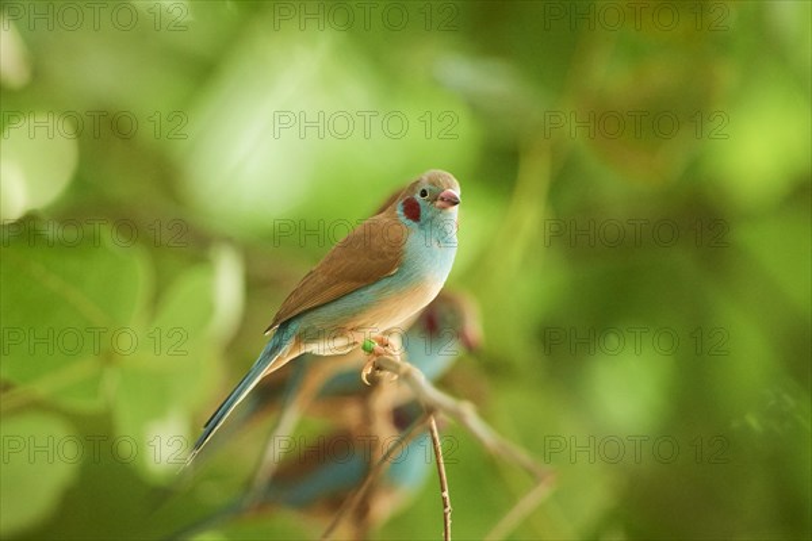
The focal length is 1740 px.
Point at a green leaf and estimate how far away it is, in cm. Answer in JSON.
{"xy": [169, 373], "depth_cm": 68.3}
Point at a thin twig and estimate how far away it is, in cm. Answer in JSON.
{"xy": [459, 414], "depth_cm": 50.4}
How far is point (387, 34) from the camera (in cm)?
91.7
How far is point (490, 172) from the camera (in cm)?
91.8
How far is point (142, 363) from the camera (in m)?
0.673
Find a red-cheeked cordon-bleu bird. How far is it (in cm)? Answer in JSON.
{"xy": [363, 284], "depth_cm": 52.0}
